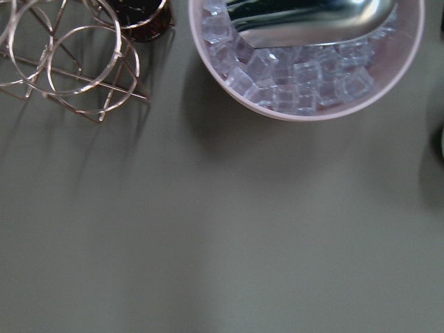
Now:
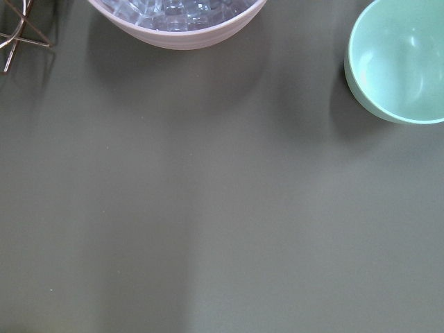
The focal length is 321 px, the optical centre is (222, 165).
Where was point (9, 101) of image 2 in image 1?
[103, 150]
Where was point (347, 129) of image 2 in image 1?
[436, 197]
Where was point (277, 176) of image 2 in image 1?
[364, 240]
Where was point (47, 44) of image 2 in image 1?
[144, 97]
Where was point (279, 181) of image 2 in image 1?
[366, 245]
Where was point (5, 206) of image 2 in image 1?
[97, 255]
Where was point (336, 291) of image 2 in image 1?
out of view
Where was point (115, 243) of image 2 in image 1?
[203, 297]
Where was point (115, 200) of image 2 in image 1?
[204, 255]
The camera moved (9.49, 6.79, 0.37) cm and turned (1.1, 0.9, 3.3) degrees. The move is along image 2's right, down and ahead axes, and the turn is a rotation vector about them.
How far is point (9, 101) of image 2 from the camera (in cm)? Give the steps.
Match in image 1: (103, 150)
Lens distortion: small
With the camera's turn undone = (103, 150) rotated by (-1.1, -0.9, -3.3) degrees = (97, 163)
Shift in x = 97 - 9 = 88 px
Pixels from centre = 97 - 222 = -125 px
Depth = (focal length × move right - pixels from centre × move ahead) / shift = (321 × 9.49 - (-125) × 0.37) / 88 = (3046.29 - (-46.25)) / 88 = 3092.54 / 88 = 35.1 cm
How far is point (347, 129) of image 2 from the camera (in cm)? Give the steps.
Match in image 1: (436, 197)
Lens distortion: small
With the camera's turn undone = (436, 197) rotated by (-1.1, -0.9, -3.3) degrees = (431, 191)
Shift in x = 431 - 347 = 84 px
Pixels from centre = 431 - 222 = 209 px
Depth = (focal length × move right - pixels from centre × move ahead) / shift = (321 × 9.49 - 209 × 0.37) / 84 = (3046.29 - 77.33) / 84 = 2968.96 / 84 = 35.3 cm
